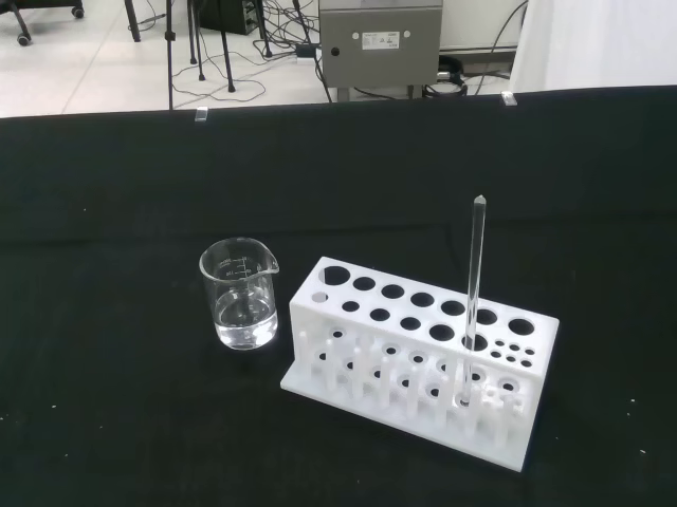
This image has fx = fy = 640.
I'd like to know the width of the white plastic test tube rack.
~131 mm
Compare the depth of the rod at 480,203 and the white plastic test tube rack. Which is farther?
The white plastic test tube rack
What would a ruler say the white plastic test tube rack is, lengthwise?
~224 mm
